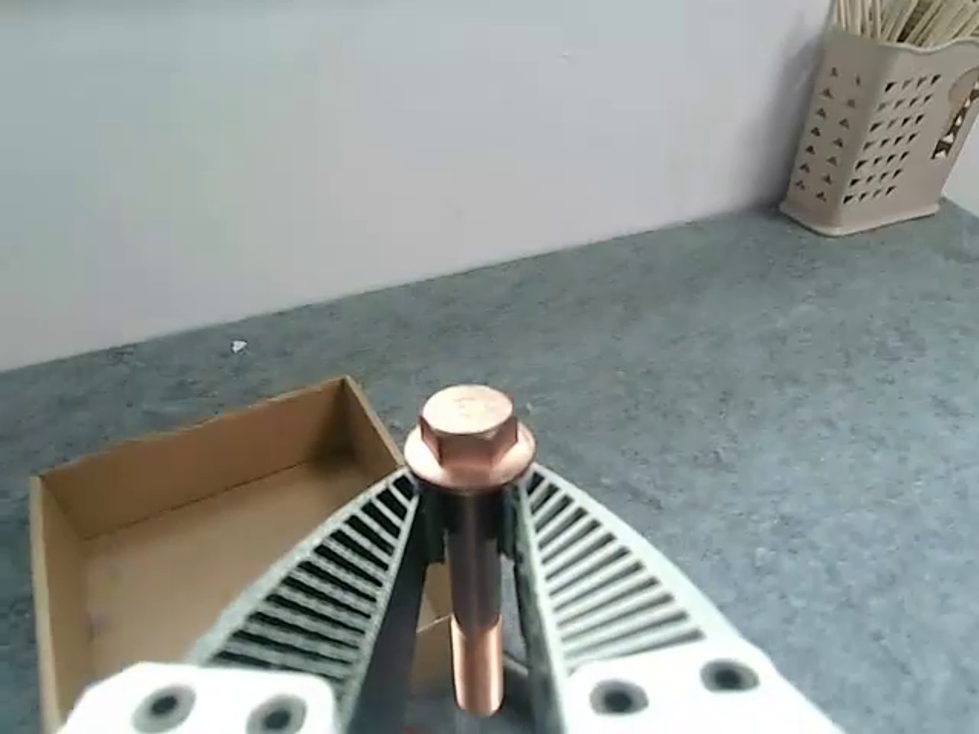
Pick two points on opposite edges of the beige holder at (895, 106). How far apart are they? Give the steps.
Actual span ≈ 15.6 cm
Opposite edges: (860, 229), (910, 46)
Span in pixels = √((910 − 860)² + (229 − 46)²) = 190 px
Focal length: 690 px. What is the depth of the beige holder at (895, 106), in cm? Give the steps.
Depth = focal length × actual span / span in pixels = 690 × 15.6 / 190 = 56.7 cm
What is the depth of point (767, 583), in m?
0.337
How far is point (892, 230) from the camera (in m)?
0.627
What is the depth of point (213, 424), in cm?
34.5
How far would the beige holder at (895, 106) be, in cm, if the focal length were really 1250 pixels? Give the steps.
Depth = focal length × actual span / span in pixels = 1250 × 15.6 / 190 = 102.6 cm
